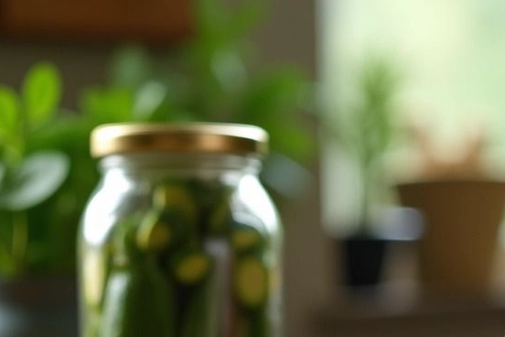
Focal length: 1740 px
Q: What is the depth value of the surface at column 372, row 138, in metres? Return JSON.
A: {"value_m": 1.60}
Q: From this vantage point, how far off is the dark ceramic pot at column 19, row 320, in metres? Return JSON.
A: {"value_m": 0.93}
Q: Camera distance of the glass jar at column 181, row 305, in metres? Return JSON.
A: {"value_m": 0.85}
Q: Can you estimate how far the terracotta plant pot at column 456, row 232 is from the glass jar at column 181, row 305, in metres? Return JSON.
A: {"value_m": 0.82}
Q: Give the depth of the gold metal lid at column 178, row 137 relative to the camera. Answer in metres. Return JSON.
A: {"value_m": 0.85}
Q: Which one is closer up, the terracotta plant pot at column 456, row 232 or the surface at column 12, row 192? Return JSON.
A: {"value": "surface at column 12, row 192"}
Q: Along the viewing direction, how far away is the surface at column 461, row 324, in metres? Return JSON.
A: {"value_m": 1.67}
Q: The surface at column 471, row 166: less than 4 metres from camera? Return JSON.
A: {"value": true}
